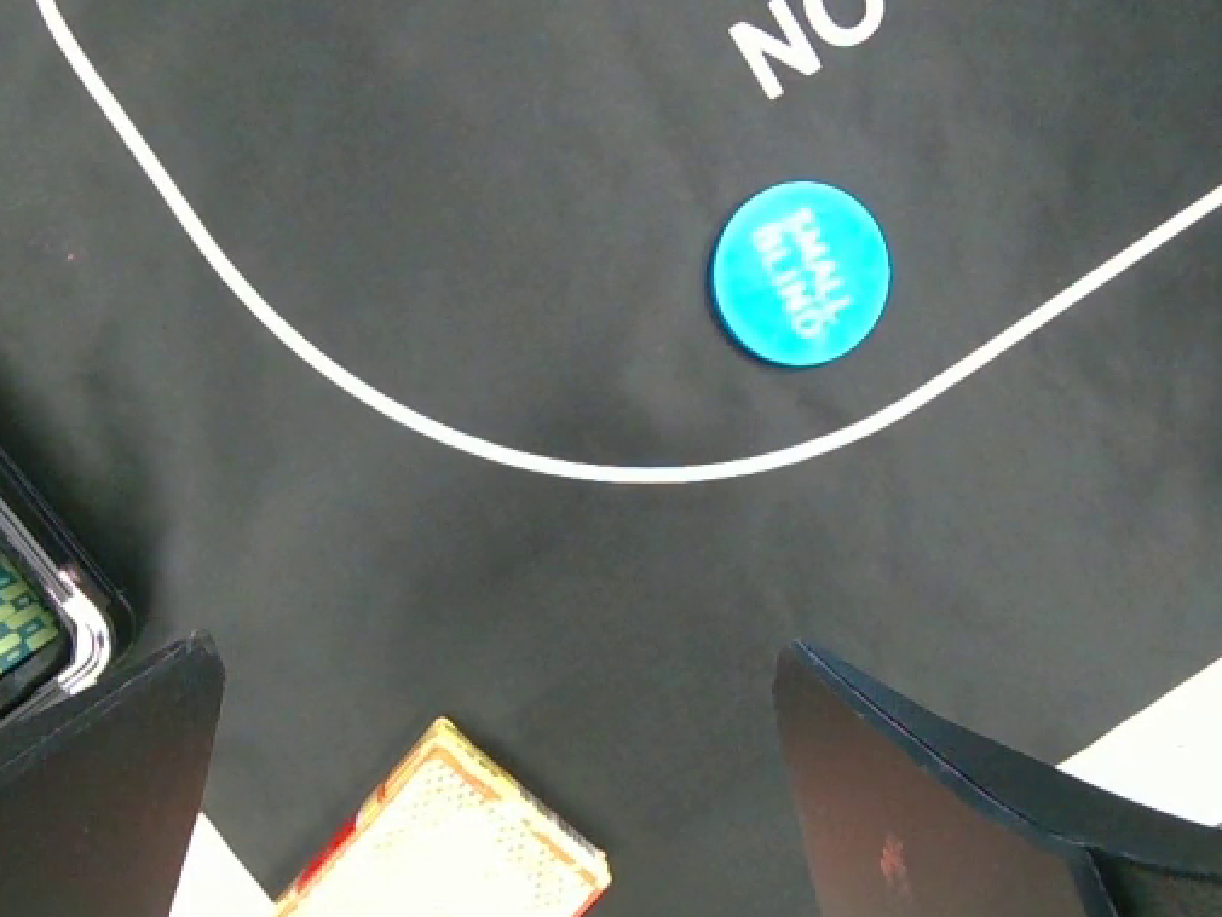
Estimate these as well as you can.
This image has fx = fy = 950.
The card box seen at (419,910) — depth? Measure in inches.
The camera is 10 inches from the card box seen at (419,910).
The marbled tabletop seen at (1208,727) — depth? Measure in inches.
The camera is 12 inches from the marbled tabletop seen at (1208,727).
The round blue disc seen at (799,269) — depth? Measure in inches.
The camera is 10 inches from the round blue disc seen at (799,269).
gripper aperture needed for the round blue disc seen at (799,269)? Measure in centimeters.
My estimate is 5 centimeters.
